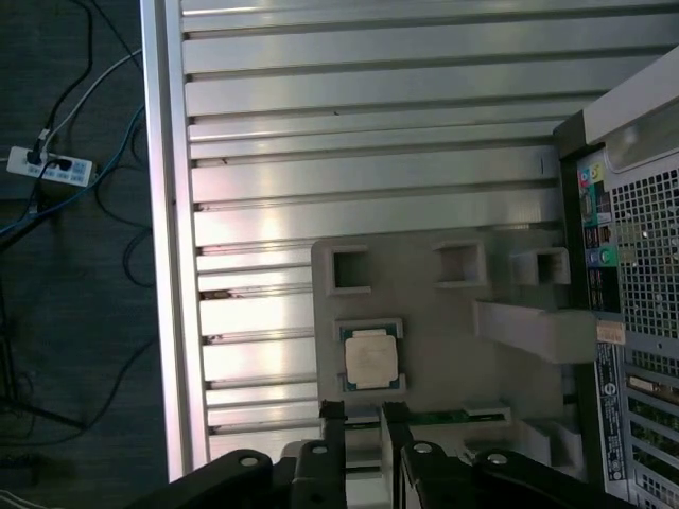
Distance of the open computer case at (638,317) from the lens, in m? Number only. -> 0.307
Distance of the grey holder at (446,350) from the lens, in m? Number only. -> 0.370
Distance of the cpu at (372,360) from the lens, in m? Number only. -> 0.353
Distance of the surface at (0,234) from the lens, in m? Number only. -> 1.090
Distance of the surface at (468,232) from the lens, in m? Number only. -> 0.379
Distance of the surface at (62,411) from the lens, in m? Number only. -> 1.172
